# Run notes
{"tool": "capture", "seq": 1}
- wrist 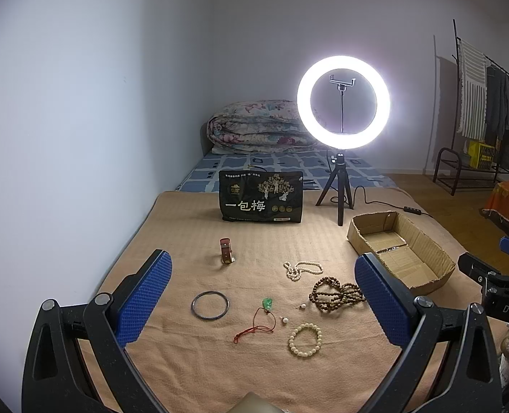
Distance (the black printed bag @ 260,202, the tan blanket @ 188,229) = 218 millimeters.
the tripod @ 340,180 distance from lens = 611 millimeters.
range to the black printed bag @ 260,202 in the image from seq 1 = 625 millimeters.
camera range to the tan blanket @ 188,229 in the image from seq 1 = 608 millimeters.
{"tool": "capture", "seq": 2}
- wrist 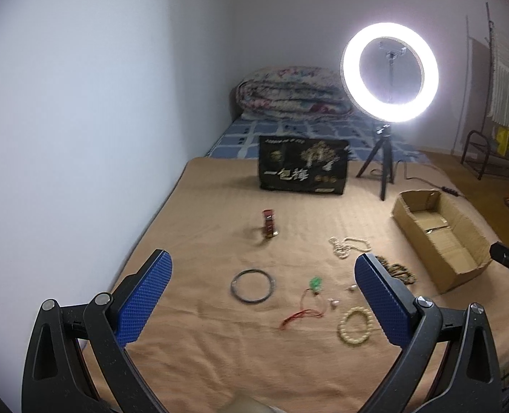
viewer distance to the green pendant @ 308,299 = 332 millimeters.
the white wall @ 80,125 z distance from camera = 266 millimeters.
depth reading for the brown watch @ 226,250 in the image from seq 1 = 469 millimeters.
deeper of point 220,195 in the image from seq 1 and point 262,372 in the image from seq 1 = Point 220,195 in the image from seq 1.
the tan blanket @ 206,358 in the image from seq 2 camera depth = 257 millimeters.
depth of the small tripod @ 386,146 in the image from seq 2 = 512 millimeters.
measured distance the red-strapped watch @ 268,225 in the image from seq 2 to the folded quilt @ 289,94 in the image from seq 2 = 1011 millimeters.
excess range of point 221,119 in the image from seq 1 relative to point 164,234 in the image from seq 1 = 660 millimeters.
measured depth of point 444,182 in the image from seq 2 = 592 millimeters.
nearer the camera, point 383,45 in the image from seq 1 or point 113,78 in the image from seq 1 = Point 113,78 in the image from seq 1.
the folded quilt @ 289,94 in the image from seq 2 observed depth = 1153 millimeters.
